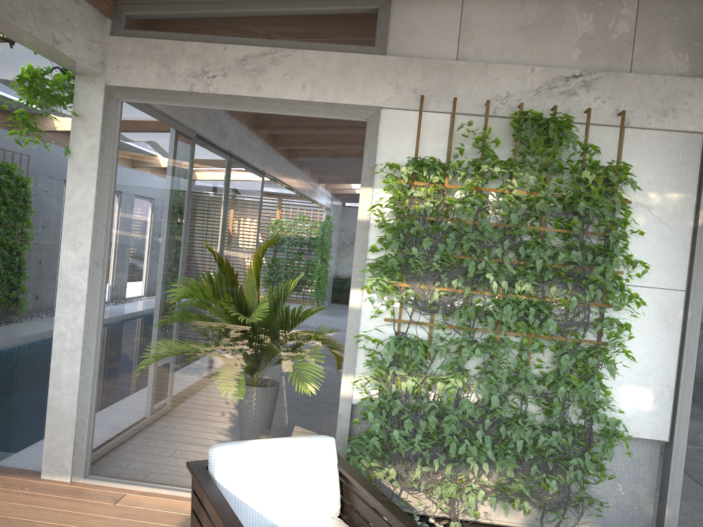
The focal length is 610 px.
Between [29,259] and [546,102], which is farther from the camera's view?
[29,259]

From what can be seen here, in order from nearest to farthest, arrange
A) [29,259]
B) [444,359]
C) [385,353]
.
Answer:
[385,353] → [444,359] → [29,259]

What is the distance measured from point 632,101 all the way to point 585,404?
1.85 meters

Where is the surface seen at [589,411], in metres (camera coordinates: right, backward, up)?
(1.43, -3.67, -0.89)

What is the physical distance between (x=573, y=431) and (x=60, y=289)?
341 centimetres

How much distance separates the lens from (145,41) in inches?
156

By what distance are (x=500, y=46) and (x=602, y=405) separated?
231 centimetres

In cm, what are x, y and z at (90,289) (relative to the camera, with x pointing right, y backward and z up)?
(-174, -405, -18)

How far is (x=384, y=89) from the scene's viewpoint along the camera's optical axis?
3.84m

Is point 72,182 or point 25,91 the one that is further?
point 72,182

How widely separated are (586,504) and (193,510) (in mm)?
2499

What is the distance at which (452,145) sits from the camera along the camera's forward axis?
3717 mm

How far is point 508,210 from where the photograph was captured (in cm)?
357

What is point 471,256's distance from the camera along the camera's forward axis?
3705mm

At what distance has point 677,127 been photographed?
12.1 ft

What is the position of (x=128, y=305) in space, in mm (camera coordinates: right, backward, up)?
(-1494, -4069, -282)

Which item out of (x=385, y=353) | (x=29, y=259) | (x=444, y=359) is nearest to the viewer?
(x=385, y=353)

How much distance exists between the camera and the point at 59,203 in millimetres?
11155

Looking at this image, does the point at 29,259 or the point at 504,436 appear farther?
the point at 29,259

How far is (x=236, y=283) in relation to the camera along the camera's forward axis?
4.01 meters

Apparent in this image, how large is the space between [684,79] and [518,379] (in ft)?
6.79

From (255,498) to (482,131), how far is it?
2511 millimetres

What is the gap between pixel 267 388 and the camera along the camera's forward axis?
13.1ft
